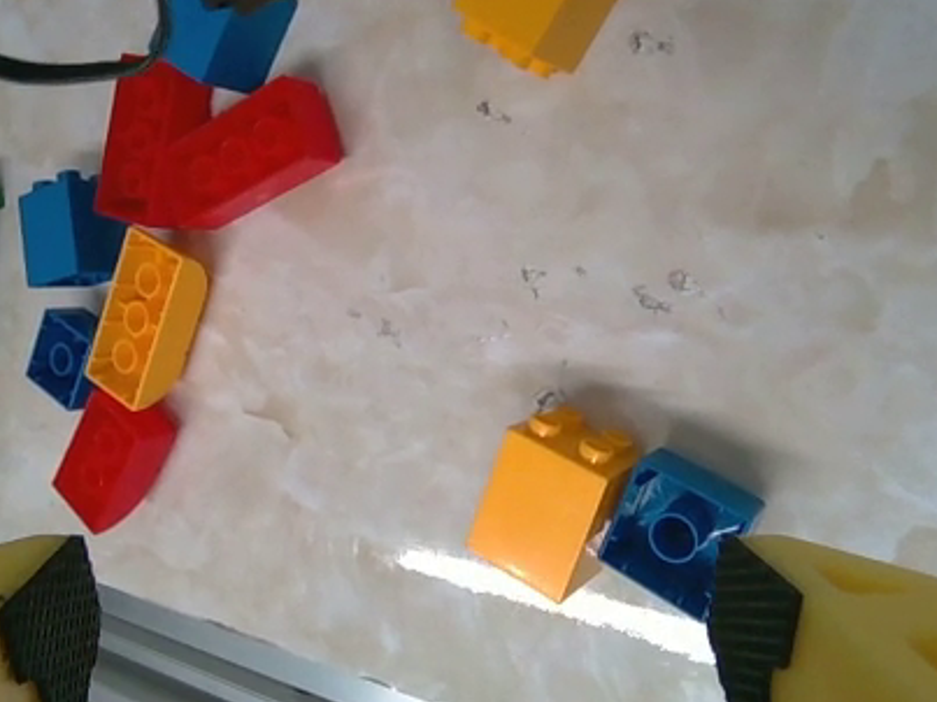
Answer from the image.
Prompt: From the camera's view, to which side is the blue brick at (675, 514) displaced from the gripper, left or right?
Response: right

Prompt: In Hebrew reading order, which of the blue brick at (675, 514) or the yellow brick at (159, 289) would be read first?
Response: the blue brick

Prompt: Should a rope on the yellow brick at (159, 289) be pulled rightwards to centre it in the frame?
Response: yes

